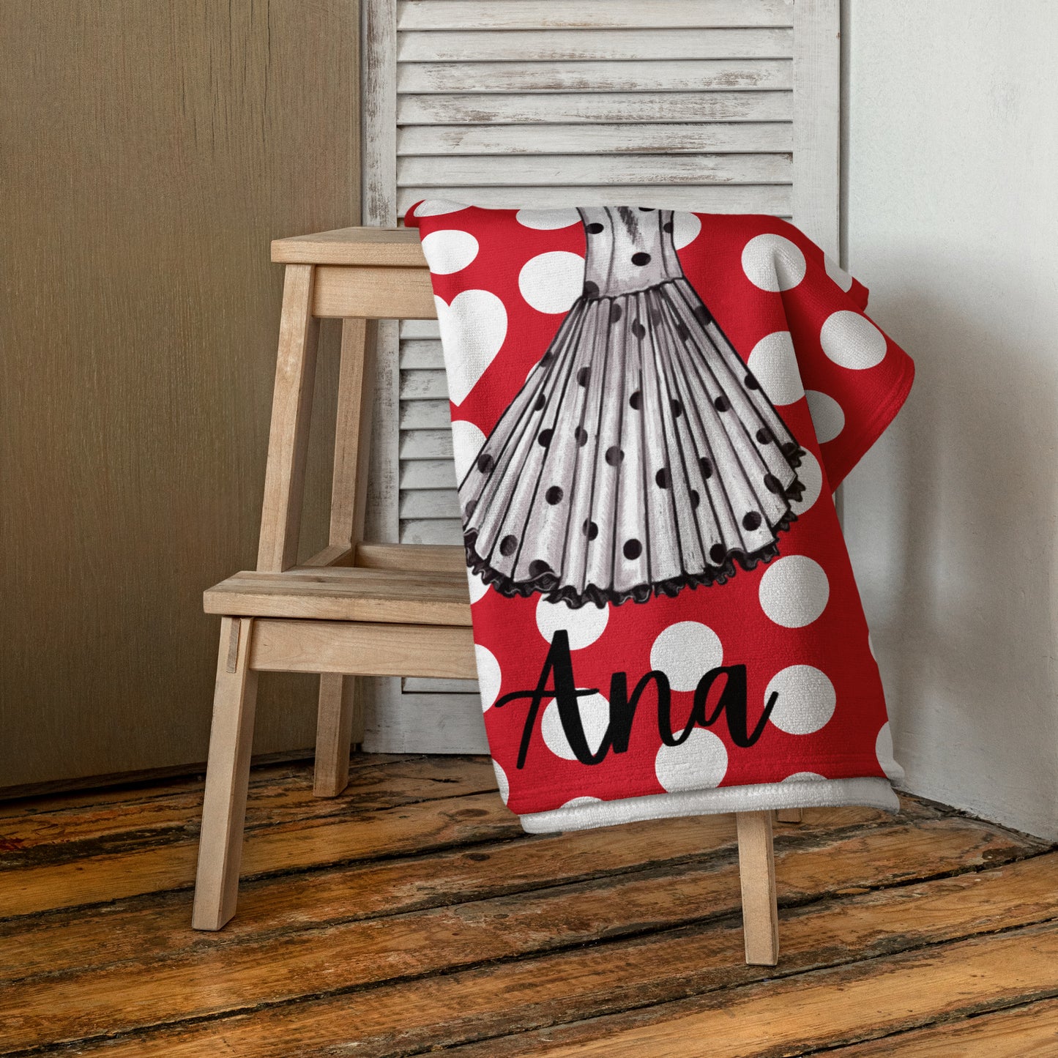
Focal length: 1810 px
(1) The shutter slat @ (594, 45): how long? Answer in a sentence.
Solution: Physically, the shutter slat @ (594, 45) is about 0.36 metres in length.
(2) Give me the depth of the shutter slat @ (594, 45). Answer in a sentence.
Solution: Seen from the camera, the shutter slat @ (594, 45) lies at a depth of 1.64 metres.
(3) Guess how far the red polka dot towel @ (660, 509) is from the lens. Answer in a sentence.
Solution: The z-distance from the camera to the red polka dot towel @ (660, 509) is 1.24 metres.
